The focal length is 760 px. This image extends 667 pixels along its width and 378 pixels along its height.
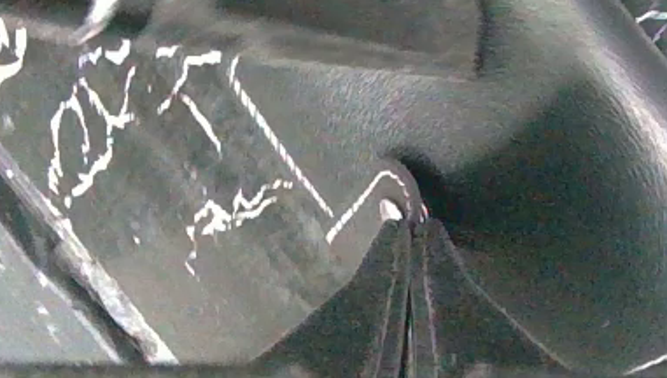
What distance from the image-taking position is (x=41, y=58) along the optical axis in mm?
226

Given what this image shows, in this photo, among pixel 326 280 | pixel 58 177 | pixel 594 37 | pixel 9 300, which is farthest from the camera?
pixel 9 300

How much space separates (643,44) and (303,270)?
109mm

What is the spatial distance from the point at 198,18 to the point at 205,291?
0.164m

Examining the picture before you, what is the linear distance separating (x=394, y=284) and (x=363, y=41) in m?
0.035

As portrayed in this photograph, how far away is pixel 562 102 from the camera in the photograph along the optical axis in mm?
132

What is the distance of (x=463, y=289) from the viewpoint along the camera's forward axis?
0.343 feet

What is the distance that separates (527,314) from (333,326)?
0.072m

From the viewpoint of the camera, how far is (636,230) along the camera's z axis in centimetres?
13.2

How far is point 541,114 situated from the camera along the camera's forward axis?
0.135m

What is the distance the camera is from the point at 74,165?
0.777ft

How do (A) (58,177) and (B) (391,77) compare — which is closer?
(B) (391,77)

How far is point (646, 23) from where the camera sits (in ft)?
0.439

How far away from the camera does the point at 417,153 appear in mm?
157

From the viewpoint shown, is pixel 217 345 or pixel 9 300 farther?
pixel 9 300

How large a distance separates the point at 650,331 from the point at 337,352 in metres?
0.079

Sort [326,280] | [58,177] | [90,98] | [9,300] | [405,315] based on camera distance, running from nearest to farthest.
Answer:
[405,315] → [326,280] → [90,98] → [58,177] → [9,300]

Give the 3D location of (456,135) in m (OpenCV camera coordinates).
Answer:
(0.025, -0.011, 0.148)

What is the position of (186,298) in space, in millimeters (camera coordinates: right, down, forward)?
(-42, 32, 232)

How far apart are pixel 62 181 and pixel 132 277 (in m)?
0.036

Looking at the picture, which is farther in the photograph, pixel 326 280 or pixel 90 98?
pixel 90 98

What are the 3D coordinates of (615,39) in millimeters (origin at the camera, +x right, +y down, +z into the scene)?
(49, -26, 125)

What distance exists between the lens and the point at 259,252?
0.209 meters
